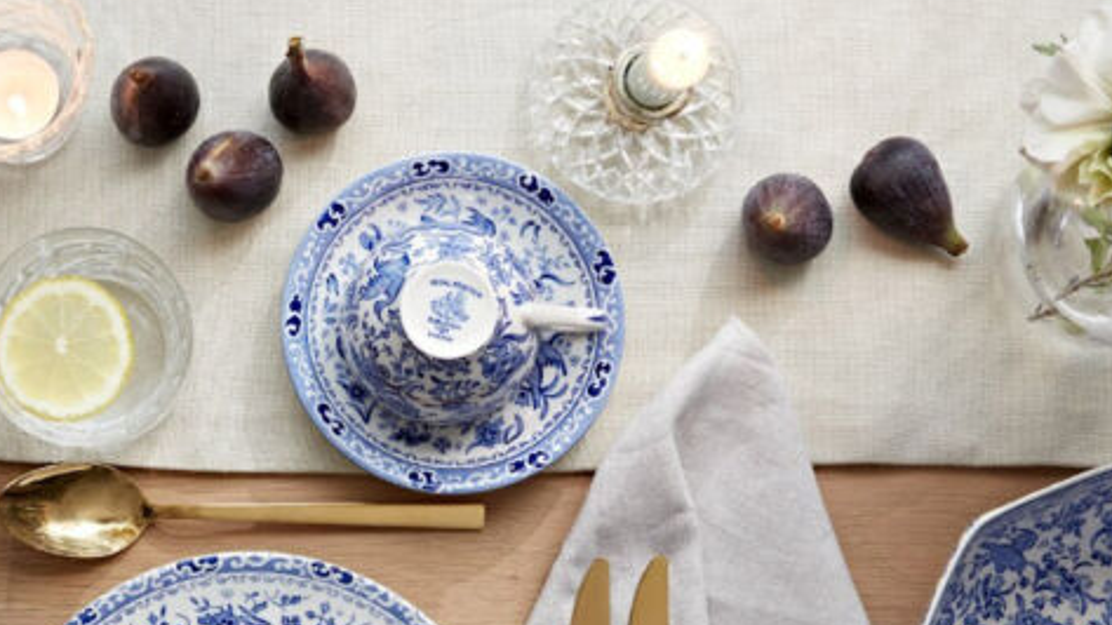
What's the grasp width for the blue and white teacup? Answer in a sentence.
The real width of the blue and white teacup is roughly 7.8 centimeters.
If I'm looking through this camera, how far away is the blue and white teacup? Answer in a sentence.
From the viewpoint of this photo, the blue and white teacup is 72.4 centimeters away.
